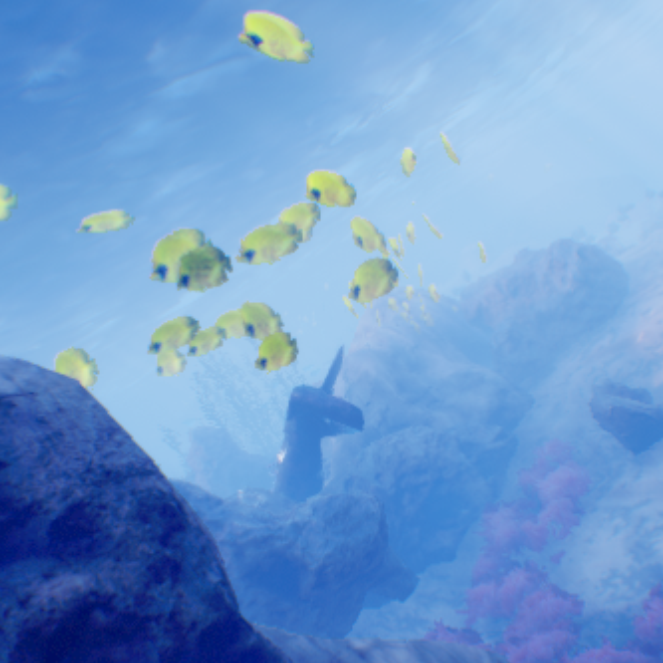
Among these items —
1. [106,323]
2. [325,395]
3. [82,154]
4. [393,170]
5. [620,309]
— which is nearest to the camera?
[325,395]

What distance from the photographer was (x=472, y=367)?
21125 mm

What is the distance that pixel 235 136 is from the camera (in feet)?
78.0

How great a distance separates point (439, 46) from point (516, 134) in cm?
4186

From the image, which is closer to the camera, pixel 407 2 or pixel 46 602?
pixel 46 602

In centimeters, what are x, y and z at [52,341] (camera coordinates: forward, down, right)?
(3486, 75, -1502)

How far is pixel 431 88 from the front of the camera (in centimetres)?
3288

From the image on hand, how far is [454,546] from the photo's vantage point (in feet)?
54.6

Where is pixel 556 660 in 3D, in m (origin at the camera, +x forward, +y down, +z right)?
(10.53, 5.81, 3.97)

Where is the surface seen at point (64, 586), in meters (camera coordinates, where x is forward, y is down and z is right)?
(4.68, 1.95, -2.03)

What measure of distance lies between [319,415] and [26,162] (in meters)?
9.97

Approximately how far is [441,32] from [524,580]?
2145 cm

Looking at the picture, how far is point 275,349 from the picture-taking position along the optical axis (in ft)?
20.7

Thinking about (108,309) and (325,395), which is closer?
(325,395)

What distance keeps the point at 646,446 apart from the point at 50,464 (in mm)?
13500

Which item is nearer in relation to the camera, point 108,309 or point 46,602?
point 46,602

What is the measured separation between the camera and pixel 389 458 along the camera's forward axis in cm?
1698

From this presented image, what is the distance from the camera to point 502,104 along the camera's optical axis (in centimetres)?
4755

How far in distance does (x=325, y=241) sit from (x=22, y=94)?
146 feet

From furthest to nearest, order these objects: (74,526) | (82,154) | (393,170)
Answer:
(393,170) → (82,154) → (74,526)

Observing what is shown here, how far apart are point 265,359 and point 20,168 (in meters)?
13.9

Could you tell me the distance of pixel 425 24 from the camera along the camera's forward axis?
81.0ft

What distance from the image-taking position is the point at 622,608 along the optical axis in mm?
11175
